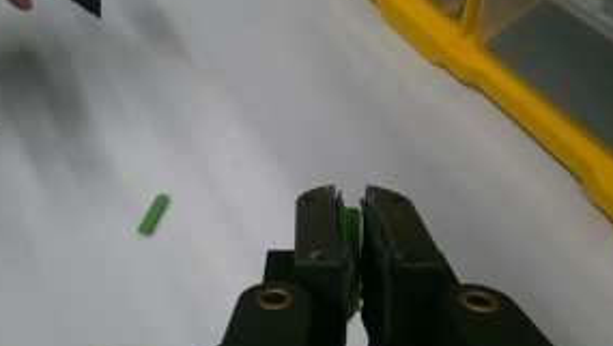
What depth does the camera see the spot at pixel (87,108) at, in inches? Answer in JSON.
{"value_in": 12.5}

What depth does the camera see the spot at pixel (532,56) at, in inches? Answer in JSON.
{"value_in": 9.2}

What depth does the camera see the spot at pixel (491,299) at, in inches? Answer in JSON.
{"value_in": 2.6}

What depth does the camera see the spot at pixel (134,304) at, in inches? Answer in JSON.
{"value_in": 9.8}

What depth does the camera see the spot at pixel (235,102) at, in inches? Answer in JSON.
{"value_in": 11.9}

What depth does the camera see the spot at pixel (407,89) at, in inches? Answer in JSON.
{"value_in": 11.3}

